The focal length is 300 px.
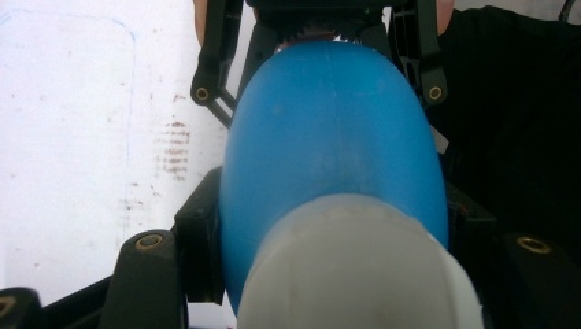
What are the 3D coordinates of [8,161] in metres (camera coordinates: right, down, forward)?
(-0.362, -0.005, 0.379)

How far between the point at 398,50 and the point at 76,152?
40.5 centimetres

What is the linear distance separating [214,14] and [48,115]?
1.243 feet

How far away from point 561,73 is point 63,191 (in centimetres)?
64.5

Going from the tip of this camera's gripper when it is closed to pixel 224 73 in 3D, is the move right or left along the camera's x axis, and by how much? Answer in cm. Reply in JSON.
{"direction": "left", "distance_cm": 3.8}

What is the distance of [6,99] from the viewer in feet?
1.220

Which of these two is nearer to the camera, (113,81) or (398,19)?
(398,19)

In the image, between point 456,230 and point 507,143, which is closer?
point 456,230

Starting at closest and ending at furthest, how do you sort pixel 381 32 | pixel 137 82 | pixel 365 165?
pixel 365 165
pixel 381 32
pixel 137 82

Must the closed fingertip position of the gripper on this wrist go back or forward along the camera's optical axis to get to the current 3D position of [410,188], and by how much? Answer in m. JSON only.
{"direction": "back", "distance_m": 0.048}

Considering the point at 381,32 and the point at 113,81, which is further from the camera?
the point at 113,81

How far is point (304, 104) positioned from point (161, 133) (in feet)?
1.132

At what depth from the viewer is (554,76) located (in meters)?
0.372

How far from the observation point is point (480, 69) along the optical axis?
438 mm

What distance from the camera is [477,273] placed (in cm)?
7.4

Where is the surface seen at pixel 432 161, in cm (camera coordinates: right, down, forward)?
(3.5, -0.1, 7.3)

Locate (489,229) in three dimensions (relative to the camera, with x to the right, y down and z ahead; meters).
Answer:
(0.049, 0.016, 0.072)

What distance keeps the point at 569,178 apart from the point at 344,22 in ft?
1.188

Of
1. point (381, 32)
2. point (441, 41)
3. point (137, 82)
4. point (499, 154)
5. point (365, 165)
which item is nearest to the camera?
point (365, 165)

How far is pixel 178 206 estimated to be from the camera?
376 mm

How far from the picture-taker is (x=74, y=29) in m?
0.361

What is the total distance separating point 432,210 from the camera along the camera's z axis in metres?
0.069

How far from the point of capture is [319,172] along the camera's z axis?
0.063m

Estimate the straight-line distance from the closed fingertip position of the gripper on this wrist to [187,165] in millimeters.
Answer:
294

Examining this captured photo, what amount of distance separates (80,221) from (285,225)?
43.1cm

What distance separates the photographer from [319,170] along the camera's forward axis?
0.206 ft

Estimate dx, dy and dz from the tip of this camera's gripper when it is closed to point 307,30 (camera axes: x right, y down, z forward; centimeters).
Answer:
(-0.3, -6.4, 1.0)
